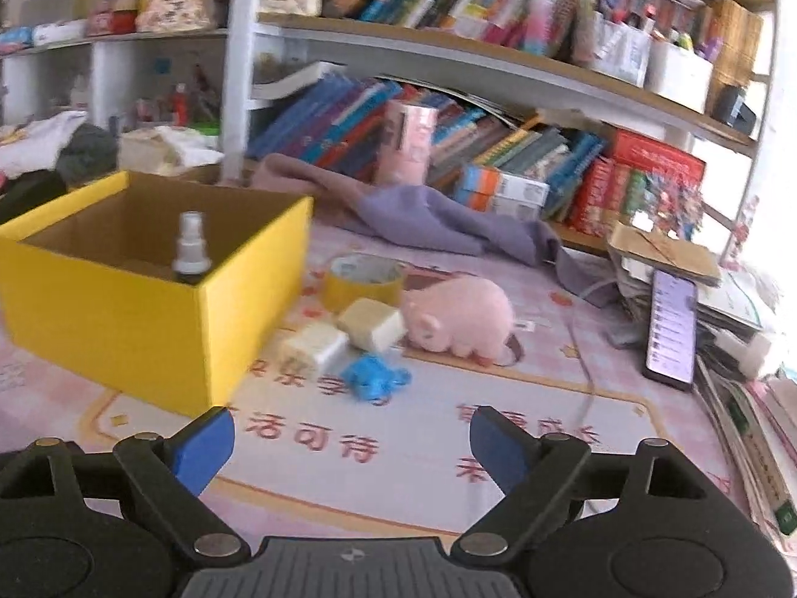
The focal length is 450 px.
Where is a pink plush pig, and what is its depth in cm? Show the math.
Position in the image: (463, 316)
Edges: (402, 302), (513, 328)
Span in the image = √((513 - 402)² + (328 - 302)²) = 114 px
Real span ≈ 11.0 cm
Depth = focal length · real span / span in the image = 450 · 11.0 / 114 = 43.4 cm
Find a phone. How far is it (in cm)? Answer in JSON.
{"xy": [669, 360], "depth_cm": 43.7}
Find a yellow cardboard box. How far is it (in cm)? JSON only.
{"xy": [90, 294], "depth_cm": 28.6}
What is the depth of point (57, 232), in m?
0.382
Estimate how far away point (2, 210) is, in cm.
60.7
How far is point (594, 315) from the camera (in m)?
0.556
